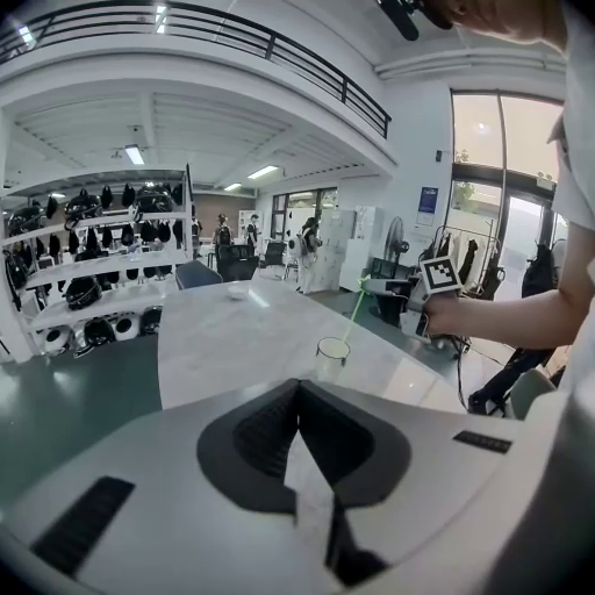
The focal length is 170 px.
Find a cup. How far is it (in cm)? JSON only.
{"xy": [332, 352], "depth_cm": 40.3}
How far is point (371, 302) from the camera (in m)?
2.943
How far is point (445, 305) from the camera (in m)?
0.253
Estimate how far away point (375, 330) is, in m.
2.097
